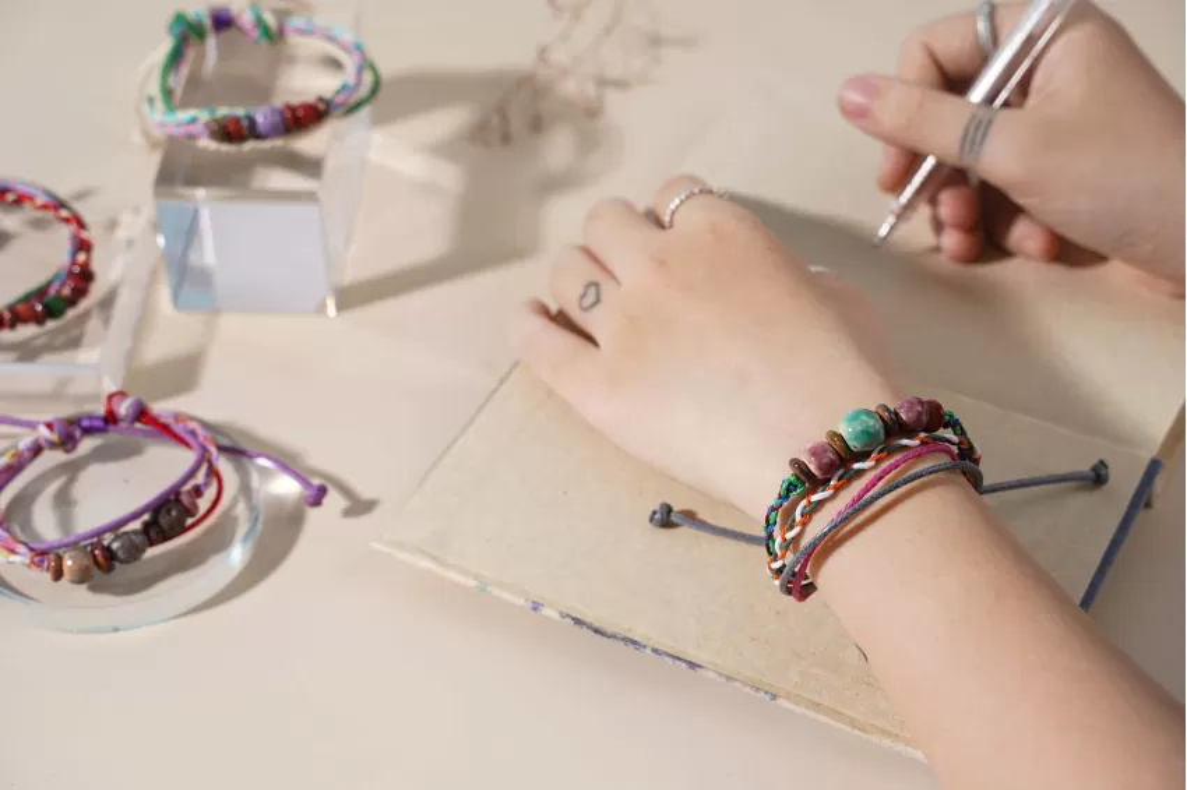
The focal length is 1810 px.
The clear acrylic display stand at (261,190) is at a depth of 53.8 cm.
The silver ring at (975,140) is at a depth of 52.7 cm.
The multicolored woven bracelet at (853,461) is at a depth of 43.4 cm.
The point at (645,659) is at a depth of 46.2 cm.
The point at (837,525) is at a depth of 42.9 cm.
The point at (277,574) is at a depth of 48.0 cm.
